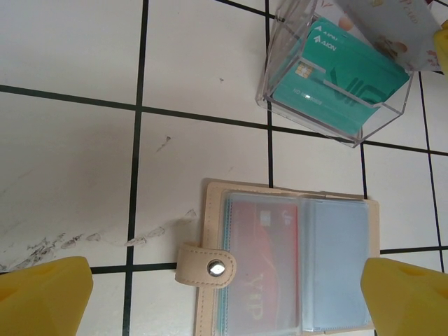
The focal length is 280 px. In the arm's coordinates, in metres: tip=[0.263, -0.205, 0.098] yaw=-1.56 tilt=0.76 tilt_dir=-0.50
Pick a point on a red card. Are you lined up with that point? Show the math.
Red card: at (269, 269)
Spot straight below the gripper: (166, 247)
Error right in the image ≈ 0.070 m
Error up in the image ≈ -0.018 m
Image right, in the arm's axes = (cos(yaw), sin(yaw)) = (cos(-1.56), sin(-1.56)) = (0.011, -1.000)
Image up, in the arm's axes = (-sin(yaw), cos(yaw)) = (1.000, 0.011)
Move = error right · image right + error up · image up = 0.070 · (0.011, -1.000) + (-0.018) · (1.000, 0.011) = (-0.017, -0.070) m
Goal = tip + move = (0.263, -0.205) + (-0.017, -0.070) = (0.246, -0.275) m
Length of the move = √((-0.017)² + (-0.070)²) = 0.072 m
Lined up (within 0.02 m)? 0.072 ≥ 0.02, so no
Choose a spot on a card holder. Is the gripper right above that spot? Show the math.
Card holder: at (204, 231)
Spot straight below the gripper: (166, 247)
Error right in the image ≈ 0.024 m
Error up in the image ≈ 0.010 m
Image right, in the arm's axes = (cos(yaw), sin(yaw)) = (cos(-1.56), sin(-1.56)) = (0.011, -1.000)
Image up, in the arm's axes = (-sin(yaw), cos(yaw)) = (1.000, 0.011)
Move = error right · image right + error up · image up = 0.024 · (0.011, -1.000) + 0.010 · (1.000, 0.011) = (0.010, -0.024) m
Goal = tip + move = (0.263, -0.205) + (0.010, -0.024) = (0.273, -0.229) m
Length of the move = √(0.010² + (-0.024)²) = 0.026 m
Lined up (within 0.02 m)? 0.026 ≥ 0.02, so no
